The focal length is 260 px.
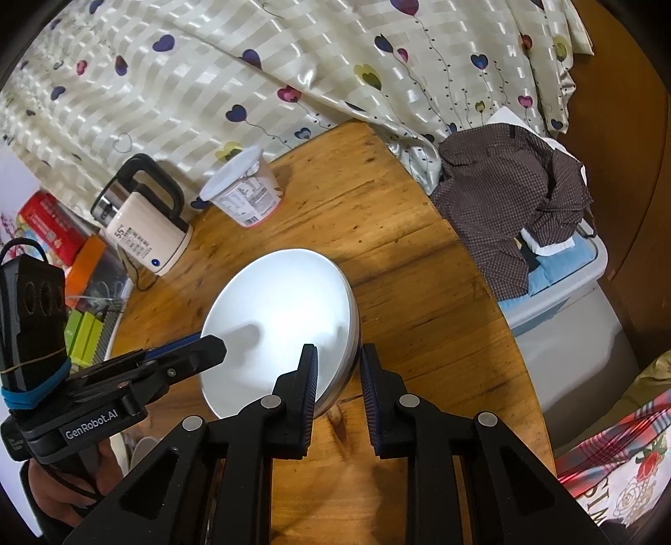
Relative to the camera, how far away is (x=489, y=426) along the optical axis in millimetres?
61

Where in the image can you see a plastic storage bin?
(558, 294)

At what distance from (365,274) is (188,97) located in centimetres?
56.8

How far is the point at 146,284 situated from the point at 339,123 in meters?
0.614

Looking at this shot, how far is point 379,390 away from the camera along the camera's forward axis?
8.6 centimetres

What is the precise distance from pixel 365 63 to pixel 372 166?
0.293 meters

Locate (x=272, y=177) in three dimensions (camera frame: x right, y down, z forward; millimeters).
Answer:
(-94, -160, 355)

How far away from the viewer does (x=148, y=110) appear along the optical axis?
0.381 metres

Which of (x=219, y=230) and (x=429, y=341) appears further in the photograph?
(x=219, y=230)

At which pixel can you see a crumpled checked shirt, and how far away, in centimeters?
[512,197], 40.5 centimeters

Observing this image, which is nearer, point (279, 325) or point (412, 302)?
point (279, 325)

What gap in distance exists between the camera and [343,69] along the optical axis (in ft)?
1.309

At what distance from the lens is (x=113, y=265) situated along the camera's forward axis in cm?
65.9

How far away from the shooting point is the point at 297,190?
1.240 ft

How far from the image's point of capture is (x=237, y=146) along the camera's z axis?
51.8cm

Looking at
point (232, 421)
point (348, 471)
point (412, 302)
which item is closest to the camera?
point (232, 421)

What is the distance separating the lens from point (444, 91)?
464 millimetres

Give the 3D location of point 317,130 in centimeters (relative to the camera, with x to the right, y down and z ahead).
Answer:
(-4.0, -36.0, 52.3)

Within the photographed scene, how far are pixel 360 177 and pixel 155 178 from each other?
401mm

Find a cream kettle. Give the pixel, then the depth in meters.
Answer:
[145,229], 0.415 meters
